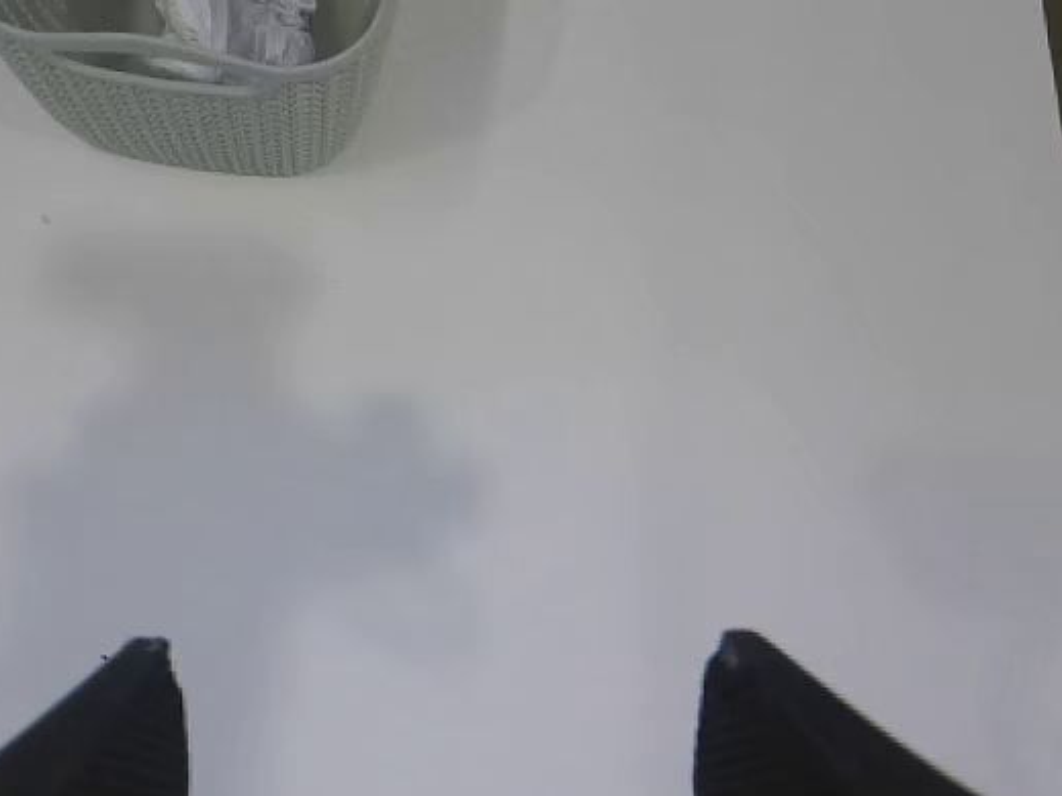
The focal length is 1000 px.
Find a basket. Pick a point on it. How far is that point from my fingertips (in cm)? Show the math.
Where the fingertips would meet: at (438, 663), depth ≈ 12.1 cm
Basket: at (209, 115), depth ≈ 36.8 cm
Ahead = object depth − fingertip depth = 36.8 − 12.1 = 24.7 cm
Right of the fingertips ≈ -8.6 cm
Down from the fingertips ≈ -14.9 cm
Distance = √(ahead² + right² + down²) = √(24.7² + (-8.6)² + (-14.9)²) = 30.1 cm
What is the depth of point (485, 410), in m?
0.408
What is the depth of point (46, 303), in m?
0.404
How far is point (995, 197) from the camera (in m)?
0.457
